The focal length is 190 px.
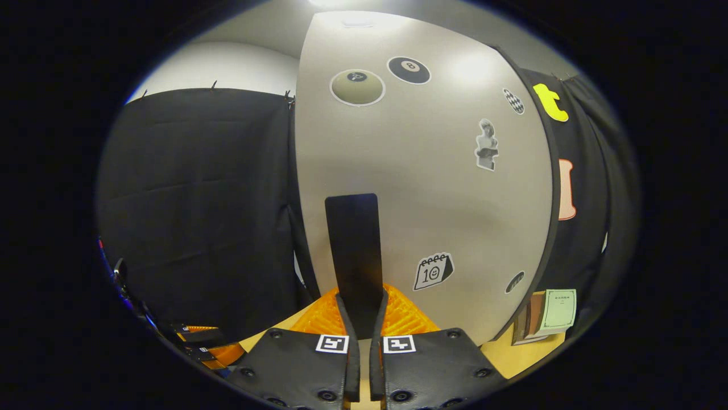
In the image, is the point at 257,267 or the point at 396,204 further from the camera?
the point at 257,267

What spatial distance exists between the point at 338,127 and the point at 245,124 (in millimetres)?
1115

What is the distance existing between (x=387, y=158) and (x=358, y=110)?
1.94 inches

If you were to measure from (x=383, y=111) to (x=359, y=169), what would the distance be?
56 millimetres

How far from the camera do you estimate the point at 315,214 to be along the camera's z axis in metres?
0.12

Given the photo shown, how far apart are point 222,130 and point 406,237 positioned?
1141 mm

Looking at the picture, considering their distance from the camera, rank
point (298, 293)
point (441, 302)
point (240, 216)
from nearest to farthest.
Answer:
point (441, 302)
point (240, 216)
point (298, 293)

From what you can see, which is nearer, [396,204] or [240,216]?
[396,204]

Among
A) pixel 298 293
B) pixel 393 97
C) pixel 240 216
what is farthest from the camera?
pixel 298 293

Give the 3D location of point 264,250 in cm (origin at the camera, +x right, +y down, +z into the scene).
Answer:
(-60.9, 28.0, 94.4)

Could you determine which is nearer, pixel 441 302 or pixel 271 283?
pixel 441 302

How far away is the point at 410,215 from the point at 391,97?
108mm

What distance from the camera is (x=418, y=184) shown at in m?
0.13

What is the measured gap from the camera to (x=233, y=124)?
744mm

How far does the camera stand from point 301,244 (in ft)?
3.67

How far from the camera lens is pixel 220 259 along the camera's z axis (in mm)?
709

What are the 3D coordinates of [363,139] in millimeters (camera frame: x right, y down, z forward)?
(-1, -58, 124)

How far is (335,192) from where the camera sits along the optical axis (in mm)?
126

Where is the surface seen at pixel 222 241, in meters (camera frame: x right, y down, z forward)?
(-0.761, 0.196, 0.733)

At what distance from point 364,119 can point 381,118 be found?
1.3 cm

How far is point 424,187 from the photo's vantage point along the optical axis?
0.427 ft

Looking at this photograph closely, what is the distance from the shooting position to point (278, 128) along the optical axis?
3.323ft

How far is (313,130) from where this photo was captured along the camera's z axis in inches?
4.67
